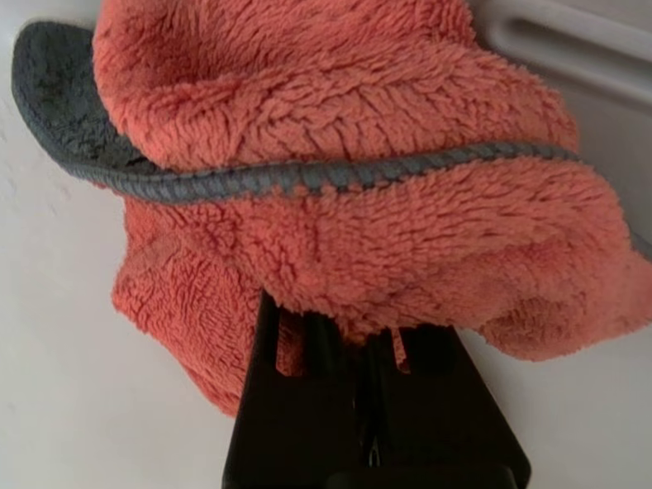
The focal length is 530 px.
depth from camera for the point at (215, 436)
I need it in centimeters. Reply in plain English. The camera sees the point at (215, 436) at a depth of 23.5 centimeters.
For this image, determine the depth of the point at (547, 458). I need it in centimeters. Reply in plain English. Looking through the camera, the point at (547, 458) is about 20.9 centimeters away.
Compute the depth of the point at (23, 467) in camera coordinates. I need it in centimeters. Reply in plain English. The z-distance from the camera to the point at (23, 467) is 22.9 centimeters.
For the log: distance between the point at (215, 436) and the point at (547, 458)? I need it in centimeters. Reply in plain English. The point at (215, 436) and the point at (547, 458) sit about 13.7 centimeters from each other.
